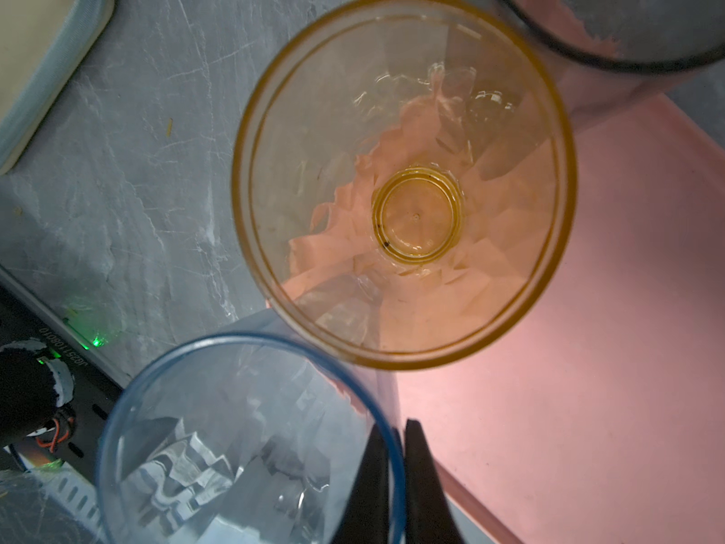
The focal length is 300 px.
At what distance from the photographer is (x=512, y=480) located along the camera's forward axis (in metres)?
0.217

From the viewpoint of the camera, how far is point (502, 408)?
0.695 feet

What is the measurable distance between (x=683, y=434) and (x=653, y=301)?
90 mm

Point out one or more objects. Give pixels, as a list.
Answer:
- blue glass [230, 448]
- amber glass [403, 188]
- grey glass [645, 38]

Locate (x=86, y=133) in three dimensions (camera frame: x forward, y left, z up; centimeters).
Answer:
(24.8, 20.8, 9.8)

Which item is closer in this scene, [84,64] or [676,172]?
[676,172]

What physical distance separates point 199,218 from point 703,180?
343 millimetres

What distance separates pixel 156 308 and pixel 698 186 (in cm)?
38.9

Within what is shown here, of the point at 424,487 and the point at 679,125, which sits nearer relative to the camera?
the point at 424,487

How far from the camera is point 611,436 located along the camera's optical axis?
7.89 inches

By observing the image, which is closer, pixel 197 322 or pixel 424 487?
pixel 424 487

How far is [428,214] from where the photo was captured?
0.197 metres

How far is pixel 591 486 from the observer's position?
0.207m

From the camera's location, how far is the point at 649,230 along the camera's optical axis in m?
0.181

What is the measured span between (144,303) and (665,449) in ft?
1.300

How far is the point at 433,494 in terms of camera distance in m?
0.063

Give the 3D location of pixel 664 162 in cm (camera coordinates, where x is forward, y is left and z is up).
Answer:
(17.5, -19.1, 6.4)

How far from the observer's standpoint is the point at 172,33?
0.742ft
